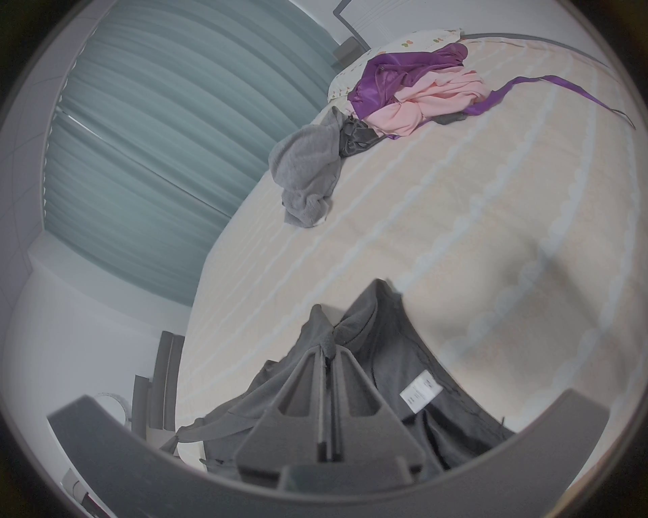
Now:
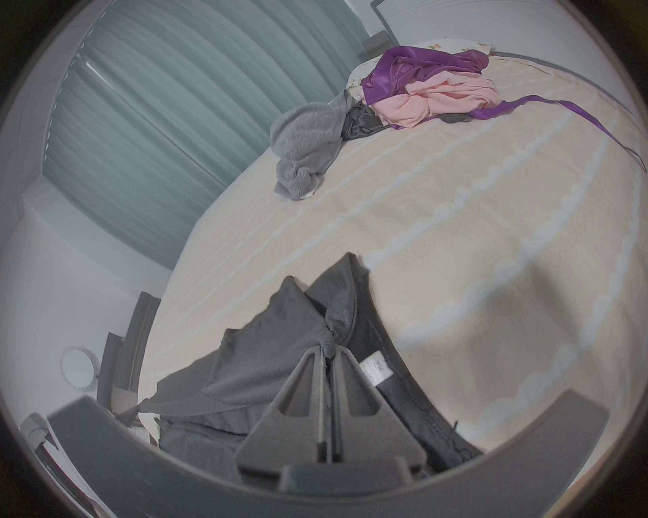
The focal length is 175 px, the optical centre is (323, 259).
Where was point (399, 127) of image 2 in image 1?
[395, 137]
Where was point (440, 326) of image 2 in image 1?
[478, 338]
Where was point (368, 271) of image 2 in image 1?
[400, 295]
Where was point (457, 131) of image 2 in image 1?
[454, 132]
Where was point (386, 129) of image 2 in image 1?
[382, 140]
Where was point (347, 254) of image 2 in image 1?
[376, 280]
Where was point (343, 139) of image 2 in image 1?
[342, 157]
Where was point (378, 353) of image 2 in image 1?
[425, 372]
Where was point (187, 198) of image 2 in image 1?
[194, 234]
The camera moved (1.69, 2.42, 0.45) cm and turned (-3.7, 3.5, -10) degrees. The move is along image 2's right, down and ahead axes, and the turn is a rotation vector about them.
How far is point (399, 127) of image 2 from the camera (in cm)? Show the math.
In image 1: (395, 137)
Lens distortion: too large to triangulate
Estimated depth ~ 25.9 cm
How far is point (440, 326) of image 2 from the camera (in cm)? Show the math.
In image 1: (478, 338)
Lens distortion: too large to triangulate
Estimated depth ~ 10.4 cm
